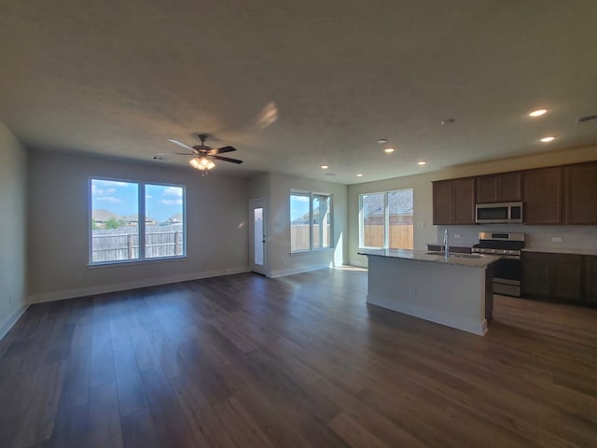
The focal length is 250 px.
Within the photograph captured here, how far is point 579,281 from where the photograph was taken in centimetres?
408

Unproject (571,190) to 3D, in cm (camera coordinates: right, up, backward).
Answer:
(471, 57, -429)

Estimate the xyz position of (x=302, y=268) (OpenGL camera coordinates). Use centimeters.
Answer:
(12, -127, -712)

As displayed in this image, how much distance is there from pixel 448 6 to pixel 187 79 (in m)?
2.07

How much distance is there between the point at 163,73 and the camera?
2.17 metres

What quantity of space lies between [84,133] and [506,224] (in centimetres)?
771

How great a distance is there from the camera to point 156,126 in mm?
3342

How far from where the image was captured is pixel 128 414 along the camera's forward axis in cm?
188

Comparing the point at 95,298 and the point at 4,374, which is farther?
the point at 95,298

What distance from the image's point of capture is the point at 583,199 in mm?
4191

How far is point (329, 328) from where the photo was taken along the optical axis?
3.34m

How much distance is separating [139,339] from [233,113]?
2998 mm

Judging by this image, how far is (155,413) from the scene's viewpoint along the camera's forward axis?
188 cm

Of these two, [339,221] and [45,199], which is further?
[339,221]

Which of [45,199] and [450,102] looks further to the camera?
[45,199]

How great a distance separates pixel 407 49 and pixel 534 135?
10.8ft

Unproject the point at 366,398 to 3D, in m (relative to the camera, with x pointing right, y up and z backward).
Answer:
(0.55, -1.41, -2.02)

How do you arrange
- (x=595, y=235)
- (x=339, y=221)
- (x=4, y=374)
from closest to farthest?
(x=4, y=374) < (x=595, y=235) < (x=339, y=221)

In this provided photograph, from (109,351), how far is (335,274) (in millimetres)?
4971

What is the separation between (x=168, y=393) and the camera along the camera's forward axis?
211 cm

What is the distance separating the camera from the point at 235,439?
5.42 ft

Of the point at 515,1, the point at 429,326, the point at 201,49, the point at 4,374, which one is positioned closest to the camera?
the point at 515,1

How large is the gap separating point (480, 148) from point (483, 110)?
1.85 metres
